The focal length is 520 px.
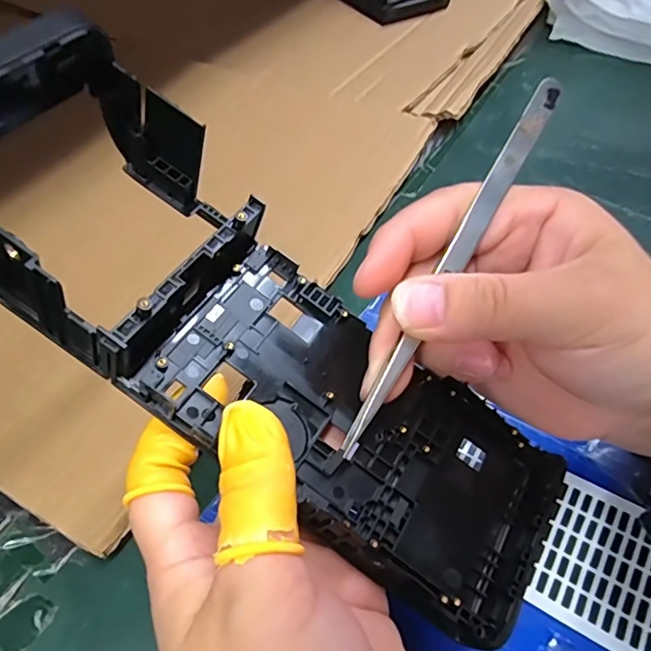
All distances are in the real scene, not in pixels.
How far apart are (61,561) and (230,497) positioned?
0.144 m

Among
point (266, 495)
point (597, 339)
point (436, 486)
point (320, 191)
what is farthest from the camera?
point (320, 191)

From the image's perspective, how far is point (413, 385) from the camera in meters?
0.189

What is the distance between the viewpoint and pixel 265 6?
65.8 cm

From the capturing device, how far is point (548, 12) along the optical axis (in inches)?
23.12

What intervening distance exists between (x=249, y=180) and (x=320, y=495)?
290 millimetres

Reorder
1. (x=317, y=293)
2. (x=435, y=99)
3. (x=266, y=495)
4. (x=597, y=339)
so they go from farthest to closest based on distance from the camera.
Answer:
(x=435, y=99) → (x=317, y=293) → (x=597, y=339) → (x=266, y=495)

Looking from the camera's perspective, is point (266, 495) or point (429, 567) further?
point (429, 567)

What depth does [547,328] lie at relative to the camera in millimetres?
152

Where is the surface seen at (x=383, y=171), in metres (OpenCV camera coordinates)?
(0.039, -0.106, 0.393)

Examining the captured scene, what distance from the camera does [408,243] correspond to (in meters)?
0.166

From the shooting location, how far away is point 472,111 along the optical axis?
473 mm

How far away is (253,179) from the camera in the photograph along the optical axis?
39.4 cm

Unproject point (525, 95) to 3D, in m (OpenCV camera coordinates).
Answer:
(0.170, -0.195, 0.501)

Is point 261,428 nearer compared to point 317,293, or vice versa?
point 261,428

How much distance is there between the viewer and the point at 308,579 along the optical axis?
113 mm

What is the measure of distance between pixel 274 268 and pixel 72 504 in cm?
13.7

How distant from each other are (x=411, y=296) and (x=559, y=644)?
0.151 m

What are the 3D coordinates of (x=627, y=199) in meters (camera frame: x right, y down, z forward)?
(0.210, -0.084, 0.403)

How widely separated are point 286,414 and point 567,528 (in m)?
0.142

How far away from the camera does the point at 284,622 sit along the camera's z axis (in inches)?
3.94

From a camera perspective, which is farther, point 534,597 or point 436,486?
point 534,597
